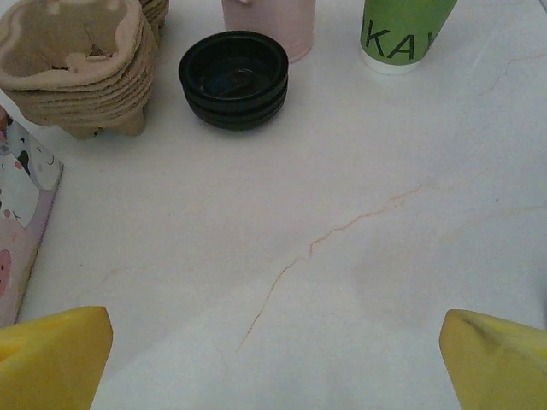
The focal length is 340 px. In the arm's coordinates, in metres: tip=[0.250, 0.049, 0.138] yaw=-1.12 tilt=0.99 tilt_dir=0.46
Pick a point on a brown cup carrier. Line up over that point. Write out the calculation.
Brown cup carrier: pixel (82, 96)
Where the gripper would land: (277, 365)
Gap right in the image ≈ -0.131 m
Gap up in the image ≈ 0.158 m
Image right, in the arm's axes = (cos(yaw), sin(yaw)) = (cos(-1.12), sin(-1.12)) = (0.436, -0.900)
Image up, in the arm's axes = (-sin(yaw), cos(yaw)) = (0.900, 0.436)
Move = gap right × image right + gap up × image up = -0.131 × (0.436, -0.900) + 0.158 × (0.900, 0.436) = (0.085, 0.187) m
Goal = tip + move = (0.250, 0.049) + (0.085, 0.187) = (0.335, 0.236) m
Length of the move = √(0.085² + 0.187²) = 0.205 m
Lined up before the move (within 0.02 m)? 0.205 ≥ 0.02, so no
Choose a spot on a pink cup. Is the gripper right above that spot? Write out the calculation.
Pink cup: pixel (285, 20)
Where the gripper would land: (277, 365)
Gap right in the image ≈ 0.008 m
Gap up in the image ≈ 0.269 m
Image right, in the arm's axes = (cos(yaw), sin(yaw)) = (cos(-1.12), sin(-1.12)) = (0.436, -0.900)
Image up, in the arm's axes = (-sin(yaw), cos(yaw)) = (0.900, 0.436)
Move = gap right × image right + gap up × image up = 0.008 × (0.436, -0.900) + 0.269 × (0.900, 0.436) = (0.246, 0.110) m
Goal = tip + move = (0.250, 0.049) + (0.246, 0.110) = (0.496, 0.159) m
Length of the move = √(0.246² + 0.110²) = 0.269 m
Lined up (within 0.02 m)? 0.269 ≥ 0.02, so no
